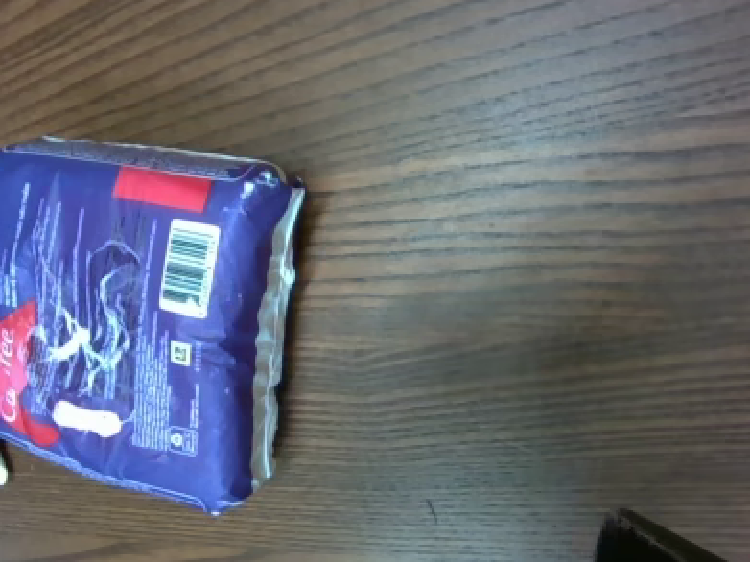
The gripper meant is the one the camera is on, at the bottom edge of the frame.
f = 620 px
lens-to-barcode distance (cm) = 22.0
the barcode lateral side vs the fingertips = left
